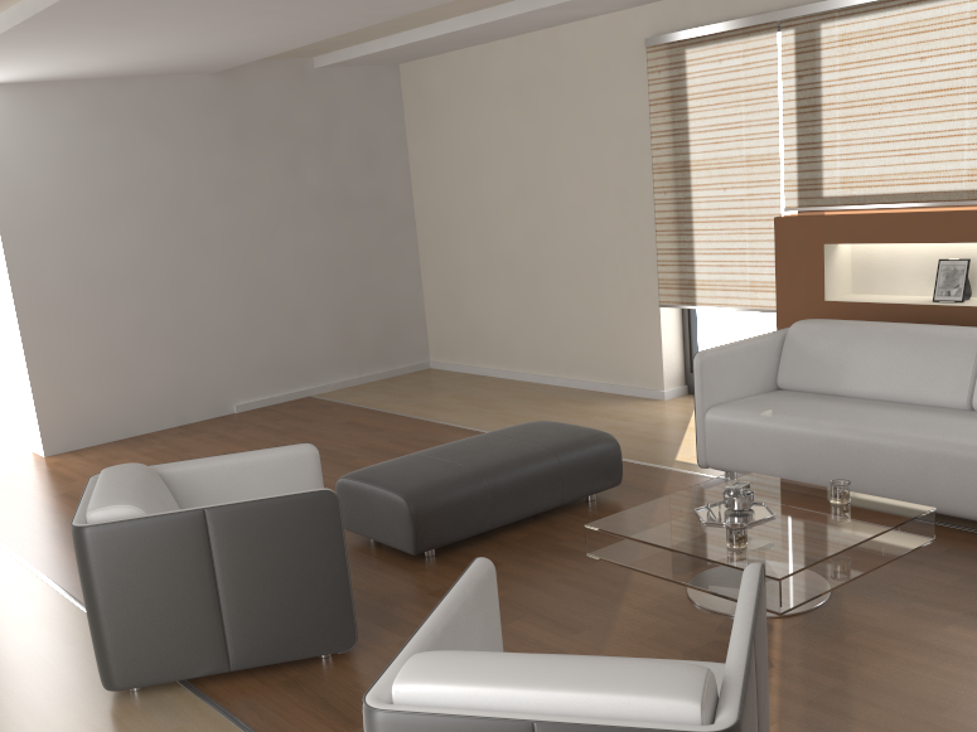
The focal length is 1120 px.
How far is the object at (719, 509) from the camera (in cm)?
424.5
